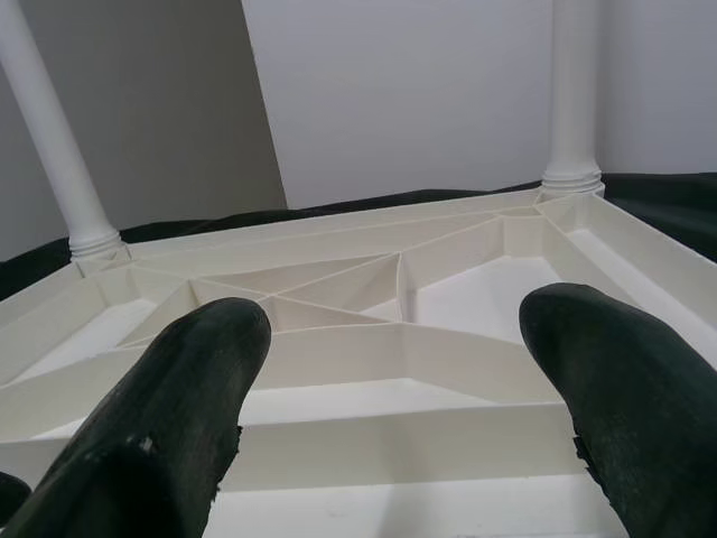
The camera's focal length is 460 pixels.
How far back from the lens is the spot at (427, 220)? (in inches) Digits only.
13.8
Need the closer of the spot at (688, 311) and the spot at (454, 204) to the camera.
spot at (688, 311)
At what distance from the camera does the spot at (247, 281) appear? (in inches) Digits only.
12.9
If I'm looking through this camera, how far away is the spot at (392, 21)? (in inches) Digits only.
19.4
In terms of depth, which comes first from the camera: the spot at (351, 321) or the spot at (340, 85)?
spot at (351, 321)
